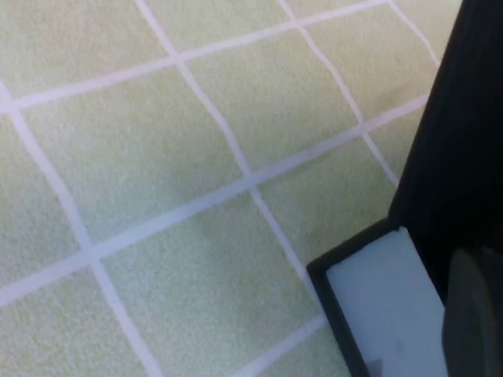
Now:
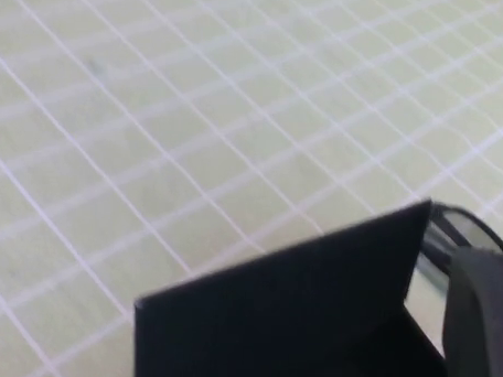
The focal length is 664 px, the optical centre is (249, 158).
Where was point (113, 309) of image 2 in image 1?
[277, 15]
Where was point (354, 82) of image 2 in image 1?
out of view
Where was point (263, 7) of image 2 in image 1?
out of view
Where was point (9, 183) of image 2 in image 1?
out of view
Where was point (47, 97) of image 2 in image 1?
out of view
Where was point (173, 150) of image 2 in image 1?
out of view
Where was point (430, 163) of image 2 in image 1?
out of view
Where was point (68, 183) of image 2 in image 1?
out of view
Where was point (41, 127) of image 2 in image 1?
out of view
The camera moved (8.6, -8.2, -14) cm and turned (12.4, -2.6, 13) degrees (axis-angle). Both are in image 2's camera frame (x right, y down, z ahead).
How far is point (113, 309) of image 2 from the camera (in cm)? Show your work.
Match in image 1: (277, 15)
Lens distortion: small
With the camera's turn undone = (277, 15) rotated by (-12.4, 2.6, -13) degrees = (290, 154)
Parallax in x = 290 - 113 = 177 px
Pixels from centre = 290 - 249 = 41 px
Depth = (focal length * move right - pixels from centre * move ahead) / parallax = (664 * 8.6 - 41 * (-14)) / 177 = (5710.4 - (-574)) / 177 = 6284.4 / 177 = 35.5 cm
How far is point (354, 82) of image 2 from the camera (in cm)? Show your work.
Match in image 1: out of view, so can't triangulate
Depth by eye ≈ 57.4 cm
